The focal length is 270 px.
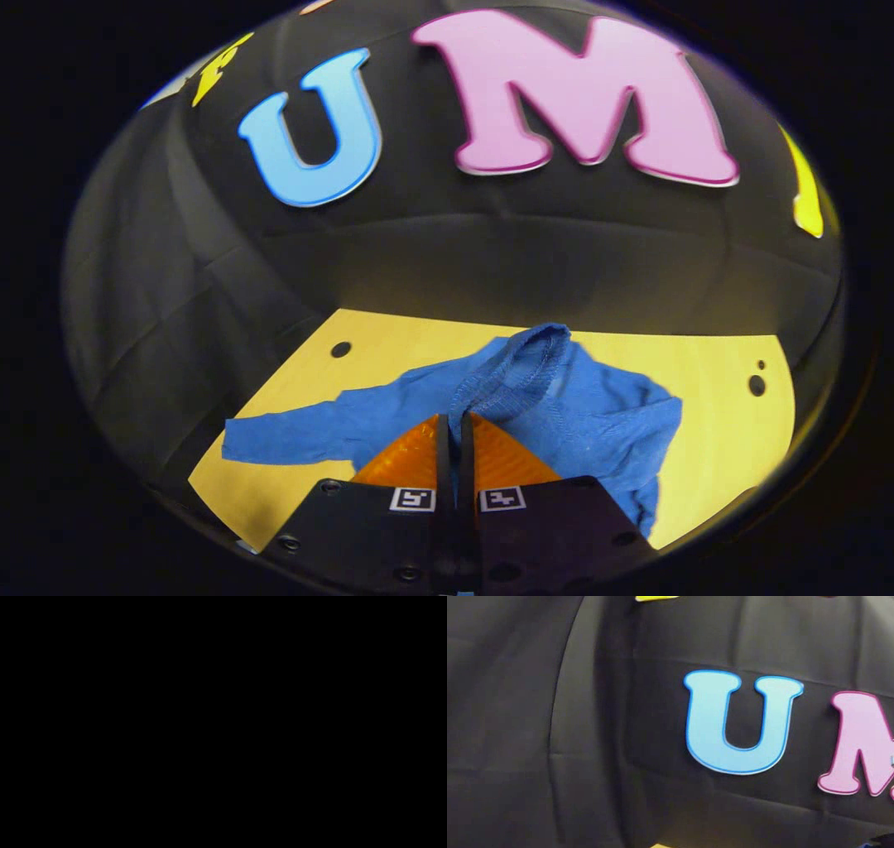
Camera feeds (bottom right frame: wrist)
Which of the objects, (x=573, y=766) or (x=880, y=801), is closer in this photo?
(x=880, y=801)

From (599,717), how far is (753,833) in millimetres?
659

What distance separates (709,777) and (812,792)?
0.304 metres

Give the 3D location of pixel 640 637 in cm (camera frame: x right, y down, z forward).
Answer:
(-11.4, -33.1, 88.4)

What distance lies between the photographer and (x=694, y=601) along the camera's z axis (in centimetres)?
79.6

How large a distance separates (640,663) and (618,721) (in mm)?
230

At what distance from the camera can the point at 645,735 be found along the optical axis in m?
0.870

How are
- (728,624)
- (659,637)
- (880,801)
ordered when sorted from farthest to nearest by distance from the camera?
(659,637) > (728,624) > (880,801)

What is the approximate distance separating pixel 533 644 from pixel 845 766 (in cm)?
102.6

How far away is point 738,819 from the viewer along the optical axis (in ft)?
2.379

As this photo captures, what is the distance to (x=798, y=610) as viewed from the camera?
0.650m

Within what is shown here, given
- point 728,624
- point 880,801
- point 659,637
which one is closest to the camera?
point 880,801

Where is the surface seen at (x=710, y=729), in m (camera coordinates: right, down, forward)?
(0.115, 0.024, 0.762)

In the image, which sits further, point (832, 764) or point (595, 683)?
point (595, 683)

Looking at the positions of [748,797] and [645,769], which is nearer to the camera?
[748,797]

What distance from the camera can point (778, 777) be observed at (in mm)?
674

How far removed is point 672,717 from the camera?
2.699 ft

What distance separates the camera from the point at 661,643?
0.846 meters

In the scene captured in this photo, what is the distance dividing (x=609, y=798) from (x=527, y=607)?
2.678 feet

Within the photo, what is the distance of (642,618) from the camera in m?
0.884

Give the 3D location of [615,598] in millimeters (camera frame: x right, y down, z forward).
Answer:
(-231, -527, 912)

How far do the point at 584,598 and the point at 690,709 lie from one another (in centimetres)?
64.0

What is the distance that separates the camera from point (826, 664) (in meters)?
0.614
